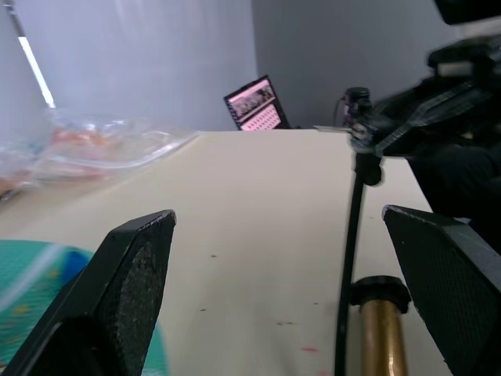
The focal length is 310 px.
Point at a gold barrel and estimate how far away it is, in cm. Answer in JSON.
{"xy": [383, 341], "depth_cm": 19.9}
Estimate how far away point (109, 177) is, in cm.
48.9
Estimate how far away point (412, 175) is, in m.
0.45
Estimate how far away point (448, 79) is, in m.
0.16
